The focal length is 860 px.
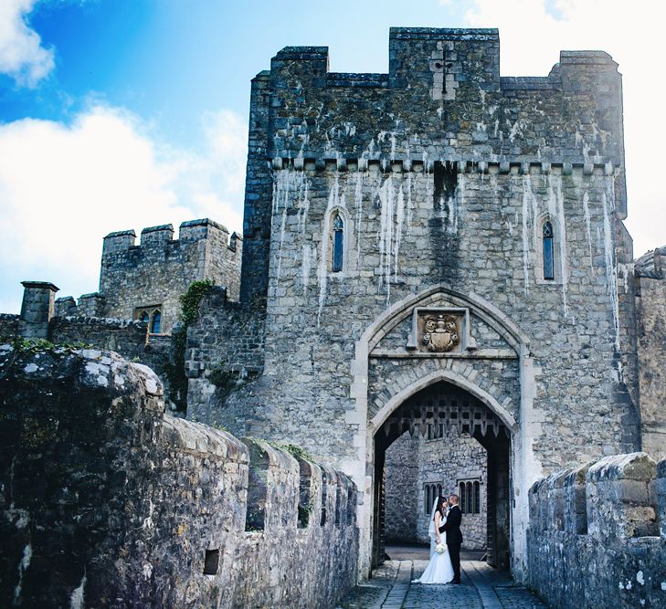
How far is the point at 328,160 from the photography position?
14.5 meters

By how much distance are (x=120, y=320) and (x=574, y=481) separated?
40.4ft

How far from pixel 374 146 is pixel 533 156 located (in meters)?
2.70

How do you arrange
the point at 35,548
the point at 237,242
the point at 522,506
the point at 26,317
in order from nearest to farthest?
the point at 35,548
the point at 522,506
the point at 26,317
the point at 237,242

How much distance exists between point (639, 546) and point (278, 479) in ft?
8.66

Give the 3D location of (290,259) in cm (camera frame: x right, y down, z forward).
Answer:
(-72, -75, 1430)

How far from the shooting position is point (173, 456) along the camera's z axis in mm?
4336

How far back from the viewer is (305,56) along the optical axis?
1509cm

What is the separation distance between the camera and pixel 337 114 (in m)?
14.7

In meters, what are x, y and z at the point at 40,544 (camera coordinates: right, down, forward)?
(-1.24, 1.02, 3.64)

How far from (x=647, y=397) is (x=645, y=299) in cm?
173

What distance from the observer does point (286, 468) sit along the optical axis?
6.86 m

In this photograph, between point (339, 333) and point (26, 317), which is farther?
point (26, 317)

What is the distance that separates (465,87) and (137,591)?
487 inches

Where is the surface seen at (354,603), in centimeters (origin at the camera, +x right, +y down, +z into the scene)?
(25, 359, 1030)

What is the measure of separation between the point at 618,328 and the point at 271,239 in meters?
5.85

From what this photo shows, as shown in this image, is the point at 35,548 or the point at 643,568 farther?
the point at 643,568

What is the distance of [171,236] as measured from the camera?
90.9ft

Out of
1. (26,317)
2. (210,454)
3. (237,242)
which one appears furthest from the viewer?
(237,242)

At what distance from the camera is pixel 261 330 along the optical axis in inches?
577

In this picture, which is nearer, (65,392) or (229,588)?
(65,392)

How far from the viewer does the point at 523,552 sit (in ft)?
43.1

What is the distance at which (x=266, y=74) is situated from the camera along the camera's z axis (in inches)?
655
